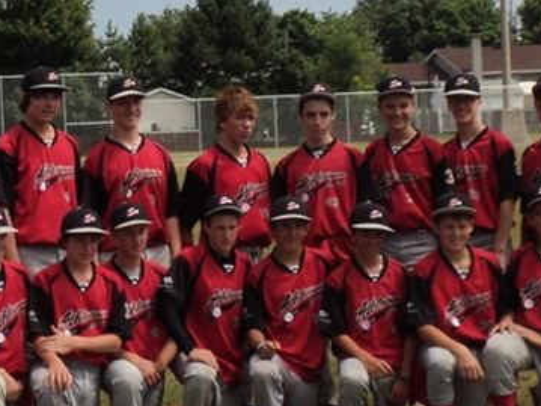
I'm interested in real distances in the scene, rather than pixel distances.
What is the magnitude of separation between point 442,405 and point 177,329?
1.37 meters

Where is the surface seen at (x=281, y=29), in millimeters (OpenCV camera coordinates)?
(565, -9245, 68231)

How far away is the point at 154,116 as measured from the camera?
38.7m

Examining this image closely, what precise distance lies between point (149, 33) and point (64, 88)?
59520mm

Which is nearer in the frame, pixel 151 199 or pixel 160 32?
pixel 151 199

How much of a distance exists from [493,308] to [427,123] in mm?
33308

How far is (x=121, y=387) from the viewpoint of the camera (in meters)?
6.04

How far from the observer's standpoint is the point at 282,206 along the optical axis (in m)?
6.40

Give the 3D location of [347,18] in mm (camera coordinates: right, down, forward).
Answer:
(4815, -11510, 80013)

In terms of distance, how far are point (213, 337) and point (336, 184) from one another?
1087mm

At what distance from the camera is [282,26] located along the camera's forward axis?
6999 centimetres

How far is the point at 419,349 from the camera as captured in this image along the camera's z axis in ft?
21.2

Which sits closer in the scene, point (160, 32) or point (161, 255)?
point (161, 255)

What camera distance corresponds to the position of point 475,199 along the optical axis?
6925 mm

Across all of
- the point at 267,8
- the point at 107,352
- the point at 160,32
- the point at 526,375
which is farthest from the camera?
the point at 160,32

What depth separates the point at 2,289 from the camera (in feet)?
19.9

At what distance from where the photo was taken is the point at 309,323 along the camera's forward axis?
6.55 meters

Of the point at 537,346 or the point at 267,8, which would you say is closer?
the point at 537,346

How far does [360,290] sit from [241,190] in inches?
34.7

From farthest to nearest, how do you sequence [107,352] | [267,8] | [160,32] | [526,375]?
1. [160,32]
2. [267,8]
3. [526,375]
4. [107,352]

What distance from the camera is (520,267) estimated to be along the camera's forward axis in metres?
6.68

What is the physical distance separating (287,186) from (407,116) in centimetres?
76

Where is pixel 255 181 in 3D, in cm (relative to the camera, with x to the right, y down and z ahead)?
(-8, -11, 689)
